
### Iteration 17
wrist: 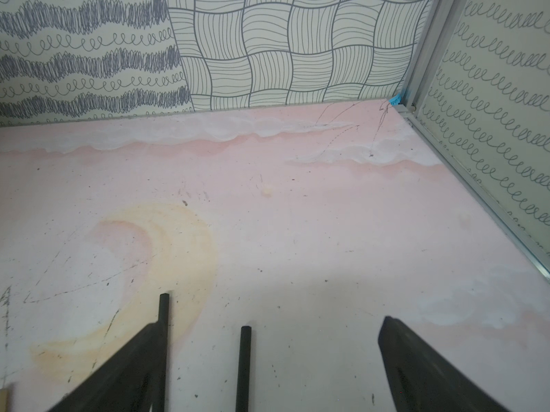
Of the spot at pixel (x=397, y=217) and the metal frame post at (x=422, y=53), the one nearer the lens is the spot at pixel (x=397, y=217).
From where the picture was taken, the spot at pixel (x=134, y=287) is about 19 cm away.
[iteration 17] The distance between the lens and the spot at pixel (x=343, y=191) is 26 cm.
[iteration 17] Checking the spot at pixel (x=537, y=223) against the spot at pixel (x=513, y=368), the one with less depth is the spot at pixel (x=513, y=368).

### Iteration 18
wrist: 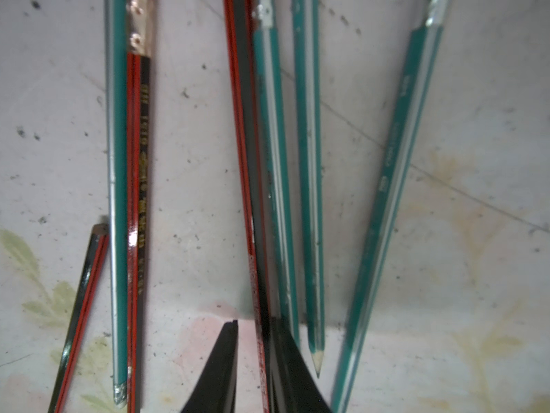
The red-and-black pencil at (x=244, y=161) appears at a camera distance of 8 cm.

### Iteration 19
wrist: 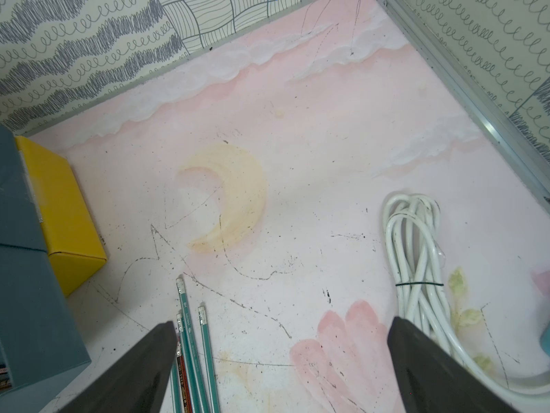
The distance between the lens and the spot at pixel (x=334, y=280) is 26 cm.
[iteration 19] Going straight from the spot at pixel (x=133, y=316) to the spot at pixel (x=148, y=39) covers 42 cm.
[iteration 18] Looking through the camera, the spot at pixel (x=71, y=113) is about 8 cm away.
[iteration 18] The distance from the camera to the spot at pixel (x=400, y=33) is 7 cm.
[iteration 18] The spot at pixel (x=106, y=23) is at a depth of 6 cm.
